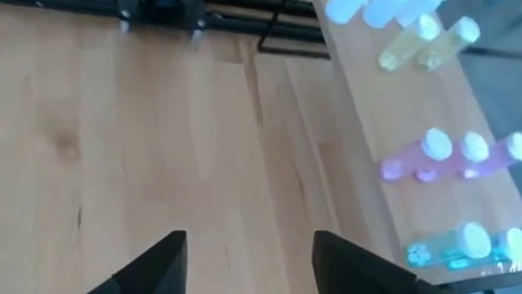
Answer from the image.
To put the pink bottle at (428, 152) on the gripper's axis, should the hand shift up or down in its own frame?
down
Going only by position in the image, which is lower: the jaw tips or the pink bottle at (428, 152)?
the jaw tips
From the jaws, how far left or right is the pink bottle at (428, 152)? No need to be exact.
17 cm to the right
